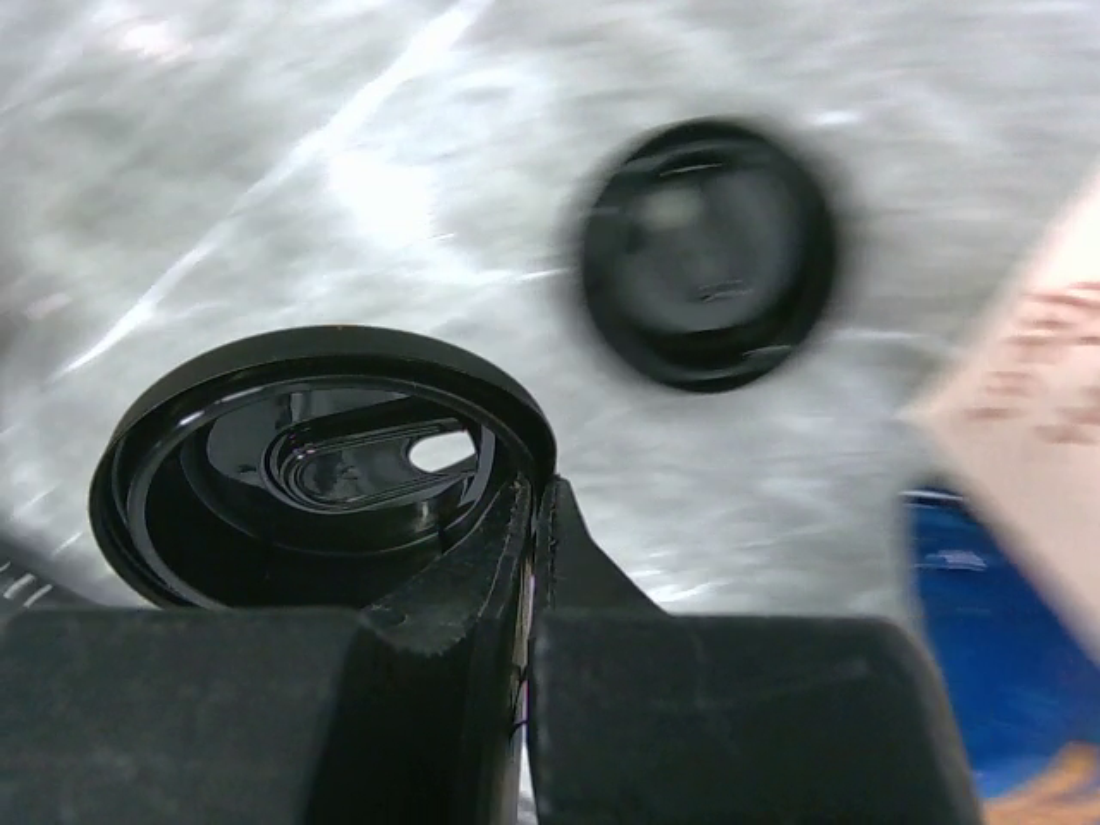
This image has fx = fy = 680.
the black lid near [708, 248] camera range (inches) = 9.0
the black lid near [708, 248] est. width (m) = 0.086
